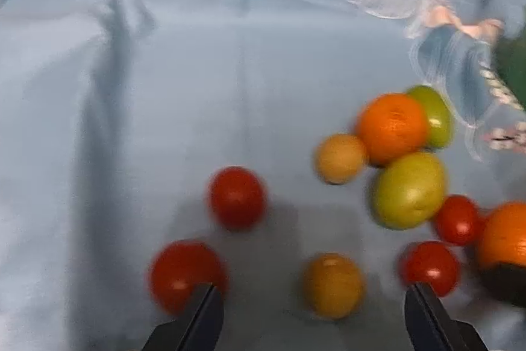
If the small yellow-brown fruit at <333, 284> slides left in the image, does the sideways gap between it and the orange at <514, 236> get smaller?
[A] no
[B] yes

[A]

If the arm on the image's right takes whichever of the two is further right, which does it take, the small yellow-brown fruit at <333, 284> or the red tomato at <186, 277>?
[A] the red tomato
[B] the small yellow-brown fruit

[B]

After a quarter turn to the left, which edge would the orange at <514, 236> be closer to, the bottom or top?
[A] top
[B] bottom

[A]

